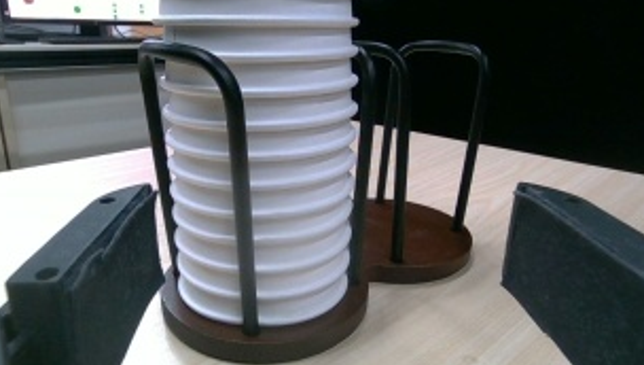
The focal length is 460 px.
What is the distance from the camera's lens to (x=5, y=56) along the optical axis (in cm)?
112.5

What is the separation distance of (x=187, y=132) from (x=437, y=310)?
0.155 meters

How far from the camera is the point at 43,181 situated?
41.1 centimetres

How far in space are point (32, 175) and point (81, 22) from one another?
1.442 metres

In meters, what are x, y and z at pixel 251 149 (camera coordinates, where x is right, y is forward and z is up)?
(-0.028, 0.175, 0.013)

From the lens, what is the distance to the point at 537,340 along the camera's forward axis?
223mm

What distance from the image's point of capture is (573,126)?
2.369ft

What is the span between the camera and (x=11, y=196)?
1.220 feet

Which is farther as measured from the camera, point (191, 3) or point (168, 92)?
point (168, 92)

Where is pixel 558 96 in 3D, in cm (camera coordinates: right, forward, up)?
(36.1, 73.3, 13.2)

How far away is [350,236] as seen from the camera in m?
0.224

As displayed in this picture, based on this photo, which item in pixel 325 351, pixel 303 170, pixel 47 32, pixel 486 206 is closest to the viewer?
pixel 303 170

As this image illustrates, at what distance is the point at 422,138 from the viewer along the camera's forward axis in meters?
0.606

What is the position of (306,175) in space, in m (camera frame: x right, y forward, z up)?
(-0.007, 0.186, 0.003)

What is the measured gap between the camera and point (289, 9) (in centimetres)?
16.3

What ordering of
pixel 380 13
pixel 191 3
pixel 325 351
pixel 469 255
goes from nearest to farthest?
pixel 191 3
pixel 325 351
pixel 469 255
pixel 380 13

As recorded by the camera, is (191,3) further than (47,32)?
No

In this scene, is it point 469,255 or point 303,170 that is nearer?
point 303,170

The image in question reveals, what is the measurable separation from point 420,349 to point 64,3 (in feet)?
5.860

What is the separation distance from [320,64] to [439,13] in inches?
30.91

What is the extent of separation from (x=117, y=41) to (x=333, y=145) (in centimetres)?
146.1

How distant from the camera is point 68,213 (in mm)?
342

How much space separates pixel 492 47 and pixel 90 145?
1235mm
